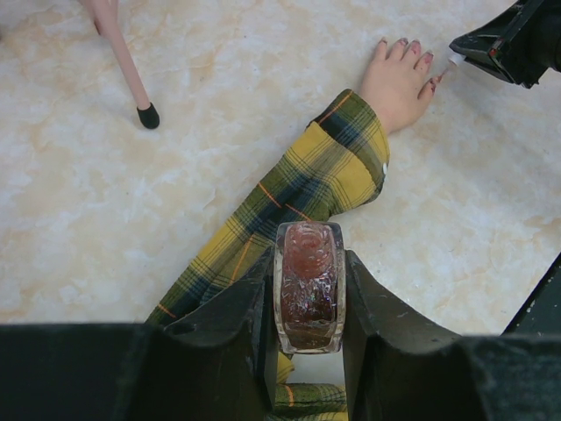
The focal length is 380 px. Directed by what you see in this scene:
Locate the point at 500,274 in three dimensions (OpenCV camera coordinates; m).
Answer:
(0.240, 0.070, 0.394)

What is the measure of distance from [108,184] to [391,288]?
1.016 ft

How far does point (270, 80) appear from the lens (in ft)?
1.533

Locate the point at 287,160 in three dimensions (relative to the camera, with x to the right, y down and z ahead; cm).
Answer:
(0.7, -4.8, 36.6)

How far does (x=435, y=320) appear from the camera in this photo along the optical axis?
372 mm

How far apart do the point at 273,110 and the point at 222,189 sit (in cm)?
11.8

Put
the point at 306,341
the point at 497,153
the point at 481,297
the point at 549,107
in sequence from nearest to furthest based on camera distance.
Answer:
the point at 306,341
the point at 481,297
the point at 497,153
the point at 549,107

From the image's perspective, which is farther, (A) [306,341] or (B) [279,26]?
(B) [279,26]

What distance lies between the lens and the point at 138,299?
362mm

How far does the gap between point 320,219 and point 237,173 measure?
11.4 cm

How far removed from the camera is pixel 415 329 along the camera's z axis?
73 mm

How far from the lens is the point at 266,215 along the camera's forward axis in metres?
0.359

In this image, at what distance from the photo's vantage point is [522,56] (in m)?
0.385

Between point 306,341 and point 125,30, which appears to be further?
point 125,30

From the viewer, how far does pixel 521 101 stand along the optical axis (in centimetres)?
48.8

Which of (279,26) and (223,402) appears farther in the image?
(279,26)

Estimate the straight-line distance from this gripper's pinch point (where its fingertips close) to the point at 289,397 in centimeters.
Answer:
15.6

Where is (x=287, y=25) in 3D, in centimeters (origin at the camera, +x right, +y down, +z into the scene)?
(0.9, -24.6, 50.3)

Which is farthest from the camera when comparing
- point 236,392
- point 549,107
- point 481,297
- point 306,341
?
point 549,107

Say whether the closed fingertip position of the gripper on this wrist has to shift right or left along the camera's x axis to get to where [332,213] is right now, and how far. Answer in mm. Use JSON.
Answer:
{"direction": "right", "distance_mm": 41}

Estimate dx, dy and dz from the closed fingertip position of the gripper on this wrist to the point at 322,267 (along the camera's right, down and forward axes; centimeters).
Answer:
(0.1, -0.2, -3.5)

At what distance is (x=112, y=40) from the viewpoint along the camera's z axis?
350 mm

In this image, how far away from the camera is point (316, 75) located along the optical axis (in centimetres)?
47.5

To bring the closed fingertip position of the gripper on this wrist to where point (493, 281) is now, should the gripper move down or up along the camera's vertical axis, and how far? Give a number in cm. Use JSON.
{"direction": "down", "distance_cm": 5.8}

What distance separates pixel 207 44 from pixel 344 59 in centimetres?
17.6

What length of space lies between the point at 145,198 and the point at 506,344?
15.78 inches

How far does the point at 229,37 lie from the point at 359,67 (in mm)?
172
